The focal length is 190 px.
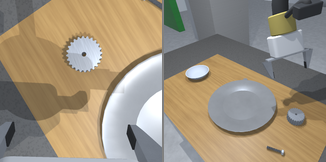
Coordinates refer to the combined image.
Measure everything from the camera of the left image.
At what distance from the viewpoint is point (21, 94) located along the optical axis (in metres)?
0.324

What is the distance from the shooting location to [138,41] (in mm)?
306

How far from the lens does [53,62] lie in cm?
31.8

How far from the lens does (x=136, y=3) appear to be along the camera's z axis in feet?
0.999

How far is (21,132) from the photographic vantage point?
1.076ft

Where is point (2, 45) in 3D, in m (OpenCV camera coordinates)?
(-0.133, -0.061, 0.324)

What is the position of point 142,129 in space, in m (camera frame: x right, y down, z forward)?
(0.095, 0.075, 0.306)

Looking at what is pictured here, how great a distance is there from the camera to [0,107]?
32.9 cm

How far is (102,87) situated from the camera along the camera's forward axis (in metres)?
0.313

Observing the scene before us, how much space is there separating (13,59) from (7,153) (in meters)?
0.164

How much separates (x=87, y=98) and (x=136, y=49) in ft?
0.355

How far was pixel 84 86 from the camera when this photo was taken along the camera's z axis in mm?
315

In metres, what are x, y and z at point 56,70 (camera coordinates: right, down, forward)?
(-0.040, -0.018, 0.318)

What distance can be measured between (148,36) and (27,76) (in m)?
0.204

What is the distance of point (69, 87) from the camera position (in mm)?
317

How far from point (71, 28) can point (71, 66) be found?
0.201 feet
